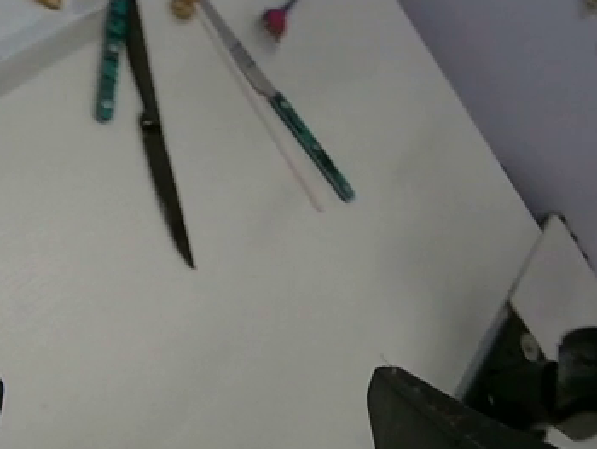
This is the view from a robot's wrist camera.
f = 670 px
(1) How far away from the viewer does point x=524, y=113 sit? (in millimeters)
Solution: 826 mm.
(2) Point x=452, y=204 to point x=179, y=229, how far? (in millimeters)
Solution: 350 mm.
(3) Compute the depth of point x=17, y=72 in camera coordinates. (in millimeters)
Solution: 433 mm.
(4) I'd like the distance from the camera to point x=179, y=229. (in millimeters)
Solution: 478 mm.
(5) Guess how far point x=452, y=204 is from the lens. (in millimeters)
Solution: 728 mm.
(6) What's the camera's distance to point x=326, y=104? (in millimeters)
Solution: 640 mm.
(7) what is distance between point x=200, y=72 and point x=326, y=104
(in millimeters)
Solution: 141 mm.
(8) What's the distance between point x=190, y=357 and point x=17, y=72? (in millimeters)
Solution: 223 mm.
